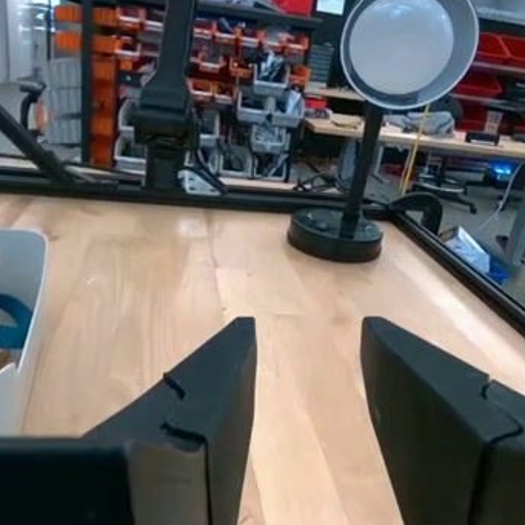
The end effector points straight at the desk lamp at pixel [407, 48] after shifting 5.0 inches to the right and 2.7 inches up.
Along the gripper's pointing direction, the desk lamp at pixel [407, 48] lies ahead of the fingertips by 16.0 inches.
